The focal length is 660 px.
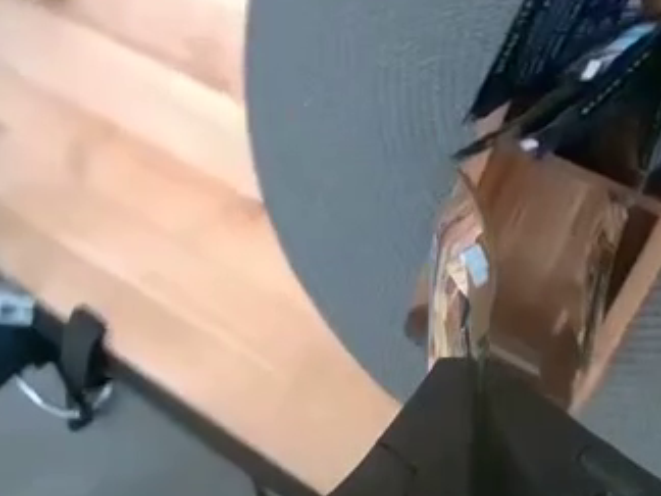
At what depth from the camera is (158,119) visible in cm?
38.9

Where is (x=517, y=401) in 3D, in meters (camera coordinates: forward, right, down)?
(0.084, 0.025, 0.020)

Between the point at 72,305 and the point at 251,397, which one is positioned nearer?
the point at 251,397

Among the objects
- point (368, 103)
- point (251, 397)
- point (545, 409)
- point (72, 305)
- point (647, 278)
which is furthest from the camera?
point (72, 305)

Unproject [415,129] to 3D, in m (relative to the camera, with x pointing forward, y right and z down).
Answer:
(0.304, 0.040, -0.054)

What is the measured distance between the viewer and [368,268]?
13.11 inches

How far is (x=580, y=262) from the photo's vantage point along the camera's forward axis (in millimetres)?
224

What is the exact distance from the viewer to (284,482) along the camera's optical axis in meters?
0.401

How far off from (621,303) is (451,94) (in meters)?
0.120

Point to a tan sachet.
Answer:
(521, 272)

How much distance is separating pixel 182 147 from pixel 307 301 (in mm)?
112

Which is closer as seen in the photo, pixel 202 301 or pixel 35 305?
pixel 202 301

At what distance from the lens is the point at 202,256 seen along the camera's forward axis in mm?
394

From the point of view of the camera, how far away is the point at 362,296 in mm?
339

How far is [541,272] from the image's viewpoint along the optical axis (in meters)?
0.232

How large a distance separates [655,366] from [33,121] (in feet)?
1.293

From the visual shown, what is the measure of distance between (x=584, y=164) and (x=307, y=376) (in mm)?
209

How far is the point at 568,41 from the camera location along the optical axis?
7.73 inches
